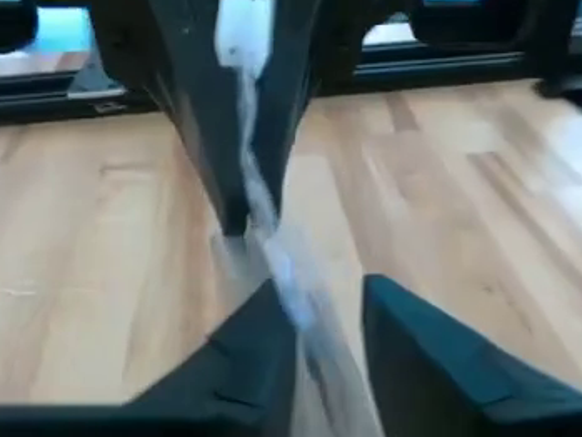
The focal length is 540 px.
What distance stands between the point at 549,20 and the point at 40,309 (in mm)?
478

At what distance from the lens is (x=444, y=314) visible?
0.274 ft

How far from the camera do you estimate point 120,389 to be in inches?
10.35

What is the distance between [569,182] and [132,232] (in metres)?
0.308

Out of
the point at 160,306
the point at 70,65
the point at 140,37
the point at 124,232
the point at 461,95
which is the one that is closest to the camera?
the point at 140,37

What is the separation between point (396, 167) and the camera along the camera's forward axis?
0.410 metres

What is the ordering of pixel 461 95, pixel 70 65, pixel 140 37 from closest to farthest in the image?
pixel 140 37 < pixel 461 95 < pixel 70 65

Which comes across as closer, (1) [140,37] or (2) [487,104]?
(1) [140,37]

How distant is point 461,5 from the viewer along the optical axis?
0.168m

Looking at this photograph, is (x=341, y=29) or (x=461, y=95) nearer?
(x=341, y=29)

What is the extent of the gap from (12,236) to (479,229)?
311 millimetres

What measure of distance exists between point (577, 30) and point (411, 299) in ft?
1.725

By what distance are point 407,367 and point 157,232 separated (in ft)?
0.999

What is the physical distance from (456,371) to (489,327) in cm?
23.6

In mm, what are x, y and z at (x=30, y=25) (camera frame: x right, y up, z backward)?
(-77, 57, -156)

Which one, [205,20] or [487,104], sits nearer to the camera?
[205,20]

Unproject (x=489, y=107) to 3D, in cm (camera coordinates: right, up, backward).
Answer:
(17.6, 9.9, -48.0)

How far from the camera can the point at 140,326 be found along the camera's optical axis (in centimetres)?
29.5

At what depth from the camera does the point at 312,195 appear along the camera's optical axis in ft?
1.269

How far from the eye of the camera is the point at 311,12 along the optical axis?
0.354 ft

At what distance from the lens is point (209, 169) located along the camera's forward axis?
0.316ft

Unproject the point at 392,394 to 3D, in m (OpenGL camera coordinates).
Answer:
(0.015, -0.027, -0.082)

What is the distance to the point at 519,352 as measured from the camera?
0.271 meters
